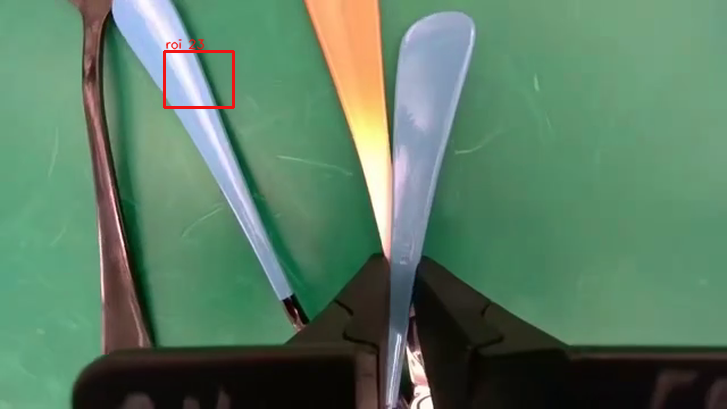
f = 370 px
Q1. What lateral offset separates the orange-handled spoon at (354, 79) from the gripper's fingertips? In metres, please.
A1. Something like 0.014 metres to the left.

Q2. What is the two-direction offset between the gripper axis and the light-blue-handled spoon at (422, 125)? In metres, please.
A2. Correction is 0.005 metres to the right and 0.043 metres up.

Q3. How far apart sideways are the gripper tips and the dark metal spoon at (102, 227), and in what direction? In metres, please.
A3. Something like 0.086 metres to the left.

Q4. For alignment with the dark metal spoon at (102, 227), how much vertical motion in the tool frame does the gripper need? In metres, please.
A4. You need 0.014 metres up.

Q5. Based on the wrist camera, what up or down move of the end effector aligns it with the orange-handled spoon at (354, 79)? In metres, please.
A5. Shift 0.054 metres up to line up.

